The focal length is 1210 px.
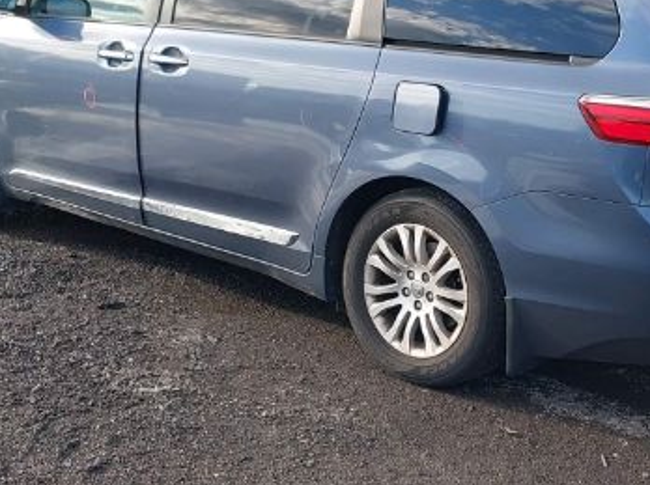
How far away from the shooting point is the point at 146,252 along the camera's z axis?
600 centimetres

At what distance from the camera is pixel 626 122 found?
370 centimetres

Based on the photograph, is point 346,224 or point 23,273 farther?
point 23,273

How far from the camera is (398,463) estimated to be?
3912mm

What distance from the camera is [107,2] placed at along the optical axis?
5466 mm

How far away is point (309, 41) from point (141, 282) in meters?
1.57

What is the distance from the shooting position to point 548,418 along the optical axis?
425cm

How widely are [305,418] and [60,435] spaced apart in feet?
2.68

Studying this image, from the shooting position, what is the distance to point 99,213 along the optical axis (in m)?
5.55

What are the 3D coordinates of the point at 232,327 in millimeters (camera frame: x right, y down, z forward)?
(-380, 349, 5056)

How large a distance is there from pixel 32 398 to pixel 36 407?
0.26ft

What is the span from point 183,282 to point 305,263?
3.52 ft

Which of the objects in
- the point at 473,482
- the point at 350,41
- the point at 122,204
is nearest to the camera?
the point at 473,482

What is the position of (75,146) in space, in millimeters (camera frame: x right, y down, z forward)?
(-1125, -437, 5531)

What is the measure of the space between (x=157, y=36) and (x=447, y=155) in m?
1.63

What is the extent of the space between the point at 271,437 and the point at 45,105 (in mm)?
2298

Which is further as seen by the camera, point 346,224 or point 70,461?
point 346,224

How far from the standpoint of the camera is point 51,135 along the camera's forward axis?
564 centimetres

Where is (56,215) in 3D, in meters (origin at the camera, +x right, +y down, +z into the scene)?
(-1.44, -0.15, 6.61)

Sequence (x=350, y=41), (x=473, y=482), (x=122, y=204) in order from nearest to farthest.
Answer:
(x=473, y=482)
(x=350, y=41)
(x=122, y=204)

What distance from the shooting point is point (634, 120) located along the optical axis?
3683 millimetres

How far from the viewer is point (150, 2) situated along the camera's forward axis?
524cm
